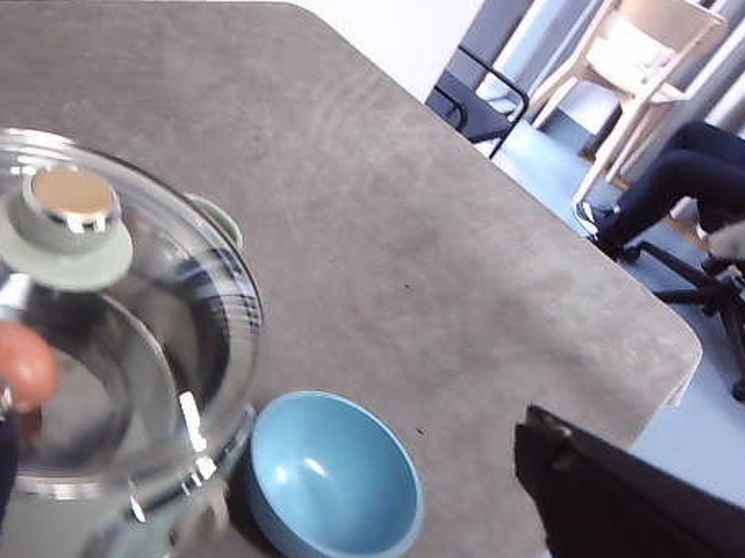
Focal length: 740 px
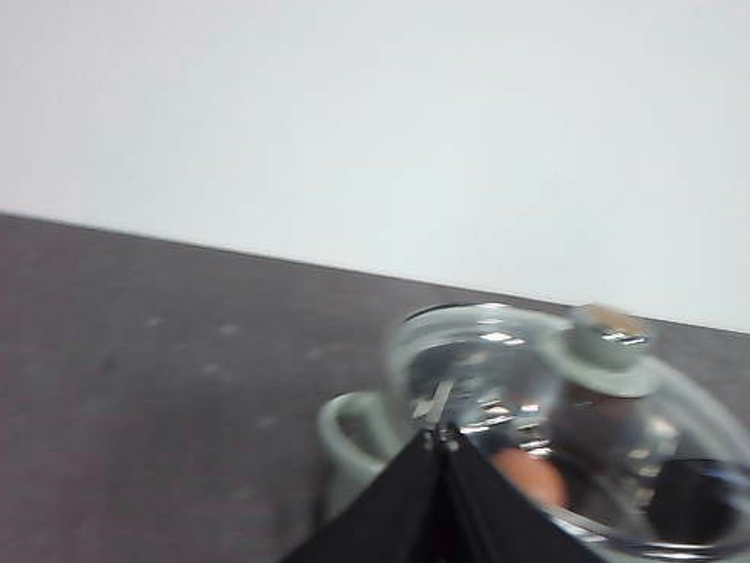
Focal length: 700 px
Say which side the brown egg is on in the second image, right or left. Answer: right
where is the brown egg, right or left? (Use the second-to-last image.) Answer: left
